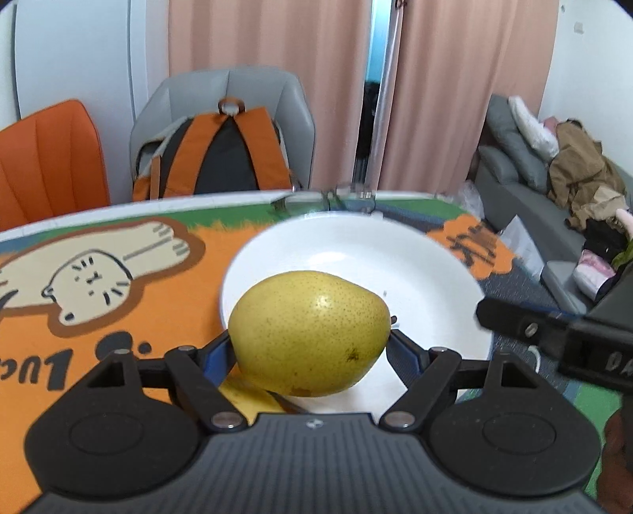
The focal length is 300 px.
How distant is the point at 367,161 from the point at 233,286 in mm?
1571

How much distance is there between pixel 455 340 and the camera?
7.95 inches

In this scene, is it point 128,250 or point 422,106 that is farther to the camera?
point 422,106

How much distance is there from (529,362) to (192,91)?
0.84m

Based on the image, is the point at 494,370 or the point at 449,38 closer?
the point at 494,370

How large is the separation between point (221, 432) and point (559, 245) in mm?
1651

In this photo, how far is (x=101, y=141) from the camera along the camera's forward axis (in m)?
0.71

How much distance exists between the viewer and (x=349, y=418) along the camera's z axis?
61 millimetres

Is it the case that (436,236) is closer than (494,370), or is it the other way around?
(494,370)

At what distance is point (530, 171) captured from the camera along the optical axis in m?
1.40

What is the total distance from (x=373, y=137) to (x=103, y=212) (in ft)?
4.74

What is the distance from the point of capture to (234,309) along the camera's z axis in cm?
12.3

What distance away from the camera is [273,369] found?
110 millimetres

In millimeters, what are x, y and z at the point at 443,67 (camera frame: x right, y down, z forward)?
(697, -1060, 1211)

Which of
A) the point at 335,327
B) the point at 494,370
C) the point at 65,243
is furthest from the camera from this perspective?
the point at 65,243

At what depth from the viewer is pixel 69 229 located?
0.985 ft

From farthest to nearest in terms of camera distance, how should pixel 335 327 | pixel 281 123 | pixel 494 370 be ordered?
1. pixel 281 123
2. pixel 335 327
3. pixel 494 370

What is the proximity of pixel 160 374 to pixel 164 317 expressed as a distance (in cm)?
15.5

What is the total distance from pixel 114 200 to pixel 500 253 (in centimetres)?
107.8

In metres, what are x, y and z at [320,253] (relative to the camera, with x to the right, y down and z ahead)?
(0.006, -0.009, 0.267)

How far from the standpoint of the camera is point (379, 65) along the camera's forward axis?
1265mm

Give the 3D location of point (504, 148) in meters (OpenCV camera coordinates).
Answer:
(1.243, -0.752, 1.516)

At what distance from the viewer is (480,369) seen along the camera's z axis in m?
0.08
